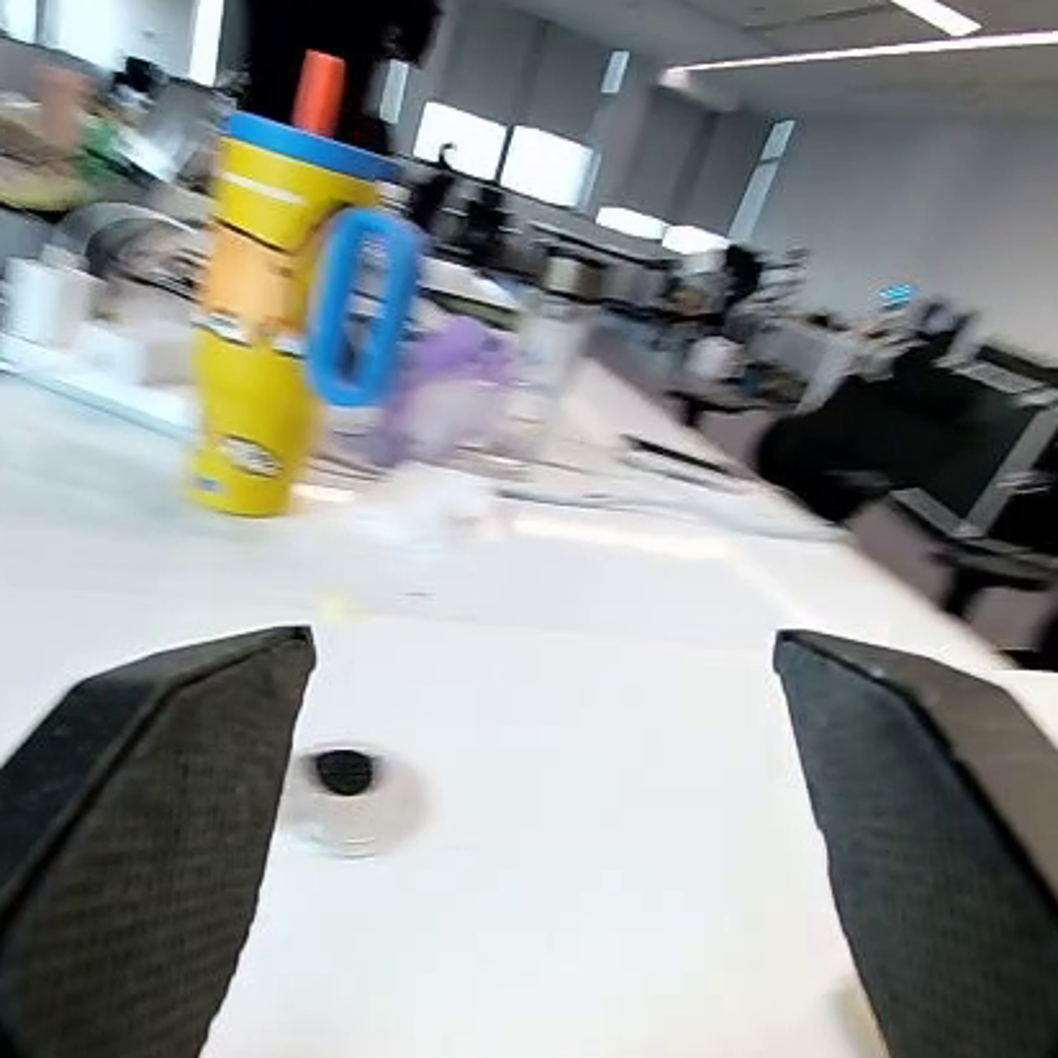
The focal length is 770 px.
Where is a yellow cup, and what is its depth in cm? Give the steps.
Location: (288, 181)
Edges: (204, 502), (316, 136)
Span in pixels = √((316 - 204)² + (502 - 136)²) = 383 px
Real span ≈ 21.2 cm
Distance = focal length · real span / span in pixels = 770 · 21.2 / 383 = 42.6 cm
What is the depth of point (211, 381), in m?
0.443
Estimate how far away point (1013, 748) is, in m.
0.065
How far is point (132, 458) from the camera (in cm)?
49.7
